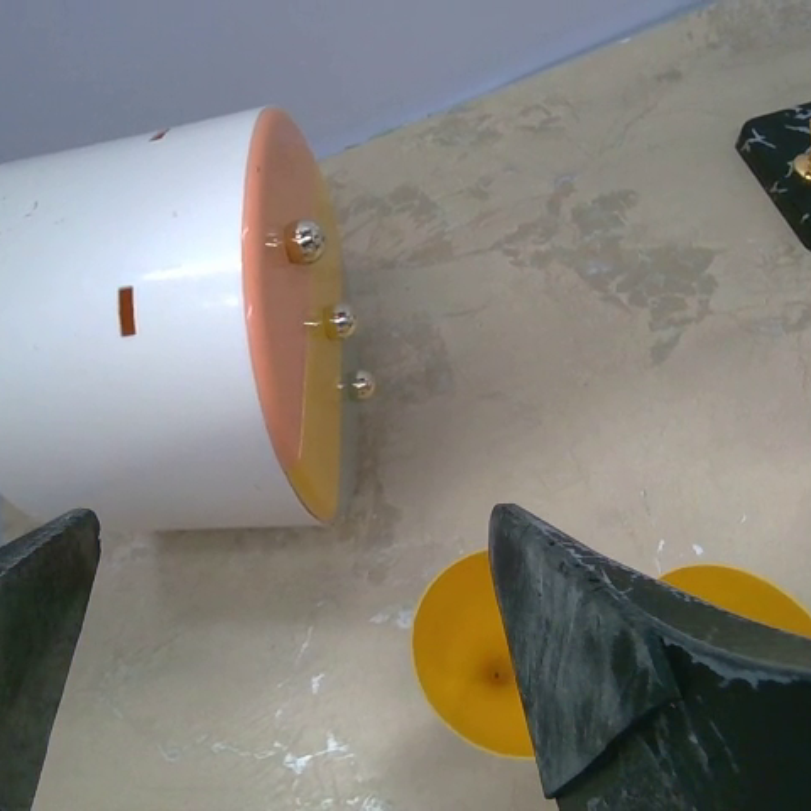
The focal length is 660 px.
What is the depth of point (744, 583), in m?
0.27
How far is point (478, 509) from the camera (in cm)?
46.6
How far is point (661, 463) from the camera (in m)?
0.45
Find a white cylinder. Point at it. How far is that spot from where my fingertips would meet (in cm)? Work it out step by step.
Where the fingertips would meet: pixel (291, 522), depth ≈ 14.8 cm
White cylinder: pixel (114, 381), depth ≈ 29.9 cm
Ahead = object depth − fingertip depth = 29.9 − 14.8 = 15.1 cm
Right of the fingertips ≈ -8.9 cm
Down from the fingertips ≈ -3.9 cm
Straight-line distance = √(ahead² + right² + down²) = √(15.1² + (-8.9)² + (-3.9)²) = 18.0 cm
